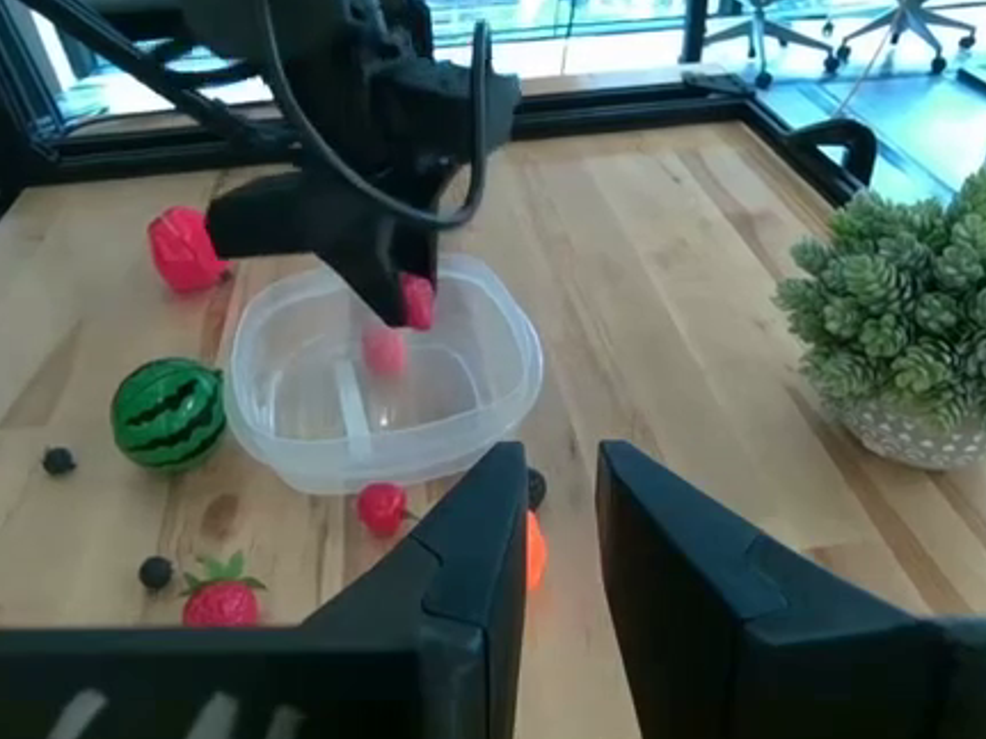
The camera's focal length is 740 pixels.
Question: Flicking between left and right images of a stereo camera here, which would appear to jump more: the strawberry seen at [223, 593] or the pink ball seen at [385, 346]?
(A) the strawberry (B) the pink ball
Answer: A

Question: Nudge the striped green ball seen at [168, 412] a little leftward in the picture: are the pink ball seen at [385, 346] and the striped green ball seen at [168, 412] then closer together or further apart?
(A) closer together (B) further apart
Answer: B

Question: In this frame rotated by 180 degrees, is the striped green ball seen at [168, 412] to the right or left of the pink ball seen at [385, 346]?
(A) right (B) left
Answer: A

Question: Should I tell a person facing the camera to turn to their right from the strawberry seen at [223, 593] to find the red fruit seen at [380, 499]?
(A) no (B) yes
Answer: A

Question: If the strawberry seen at [223, 593] were turned to face away from the red fruit seen at [380, 499], which way would it face in the image, left or right?
(A) left (B) right
Answer: A

